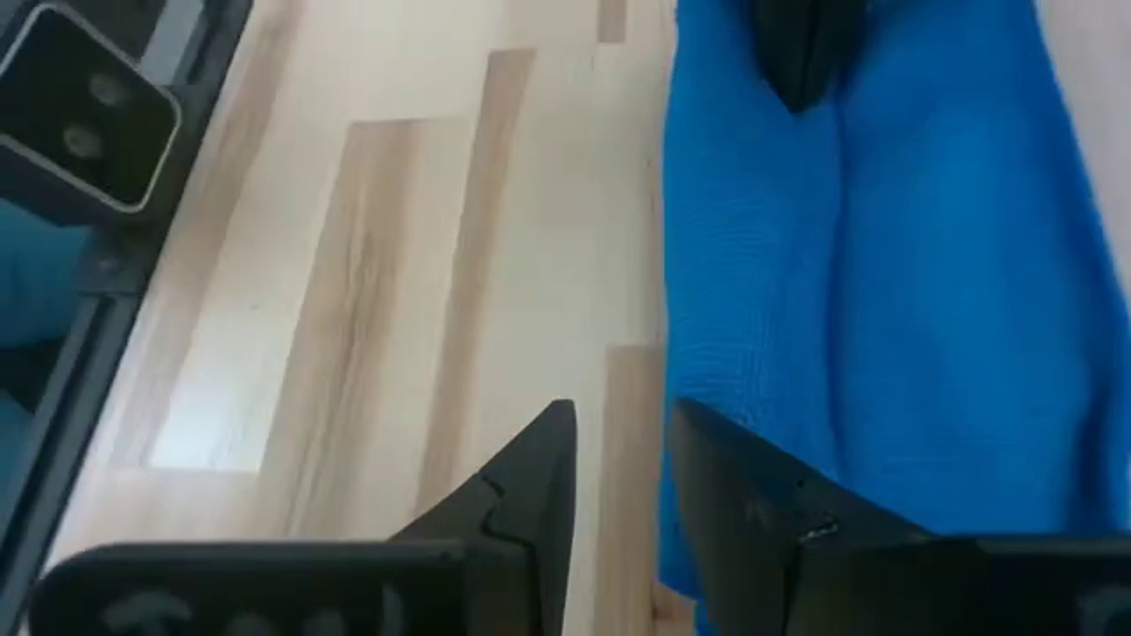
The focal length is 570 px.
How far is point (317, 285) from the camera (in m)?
0.158
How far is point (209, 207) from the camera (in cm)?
17.4
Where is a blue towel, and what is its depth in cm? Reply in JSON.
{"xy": [896, 317], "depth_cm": 12.4}
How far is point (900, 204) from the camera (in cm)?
13.2
